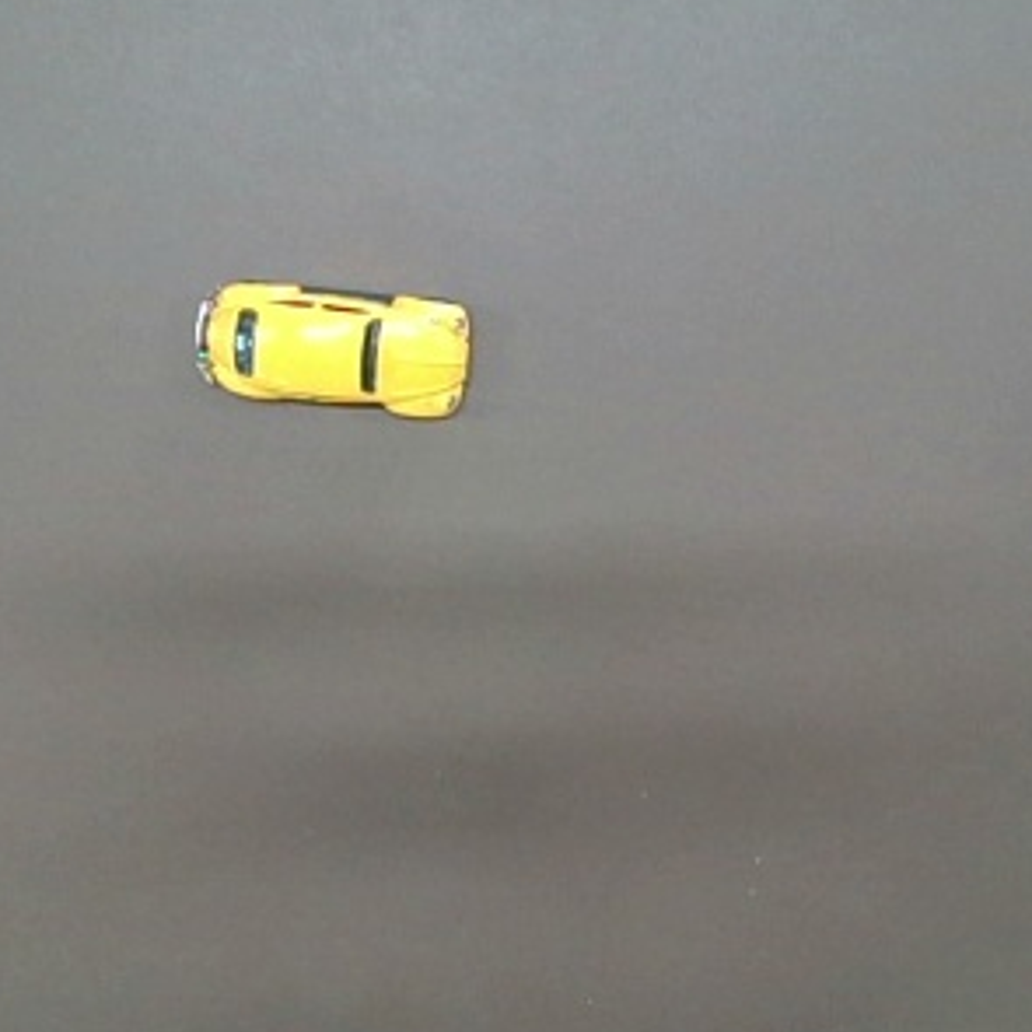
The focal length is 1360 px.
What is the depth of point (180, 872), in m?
0.621
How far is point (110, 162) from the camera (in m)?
0.547
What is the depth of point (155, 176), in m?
0.548
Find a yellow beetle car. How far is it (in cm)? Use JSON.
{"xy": [271, 337], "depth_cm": 52.7}
